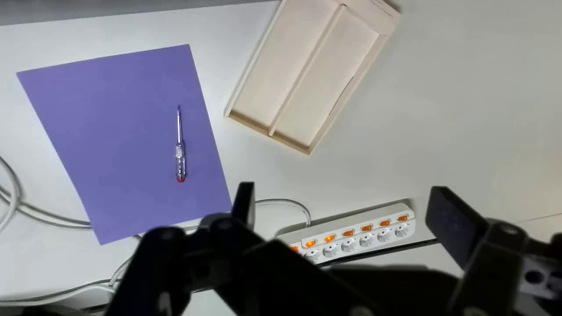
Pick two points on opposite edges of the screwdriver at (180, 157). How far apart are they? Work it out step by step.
Physical size ≈ 12.6 cm
Opposite edges: (180, 116), (180, 182)
Apparent size = 182 - 116 = 66 px
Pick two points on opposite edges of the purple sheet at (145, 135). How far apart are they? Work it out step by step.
Physical size ≈ 25.7 cm
Opposite edges: (60, 158), (208, 119)
Apparent size = √((208 - 60)² + (158 - 119)²) = 153 px
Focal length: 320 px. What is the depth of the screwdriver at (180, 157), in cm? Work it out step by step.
Distance = focal length · physical size / apparent size = 320 · 12.6 / 66 = 61.1 cm
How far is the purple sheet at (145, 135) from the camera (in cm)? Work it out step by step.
Distance = focal length · physical size / apparent size = 320 · 25.7 / 153 = 53.8 cm
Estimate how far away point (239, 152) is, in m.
0.608
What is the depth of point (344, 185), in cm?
68.3
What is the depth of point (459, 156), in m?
0.710
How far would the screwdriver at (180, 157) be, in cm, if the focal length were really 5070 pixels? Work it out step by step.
Distance = focal length · physical size / apparent size = 5070 · 12.6 / 66 = 967.9 cm
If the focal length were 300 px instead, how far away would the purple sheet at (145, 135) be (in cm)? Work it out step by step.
Distance = focal length · physical size / apparent size = 300 · 25.7 / 153 = 50.4 cm
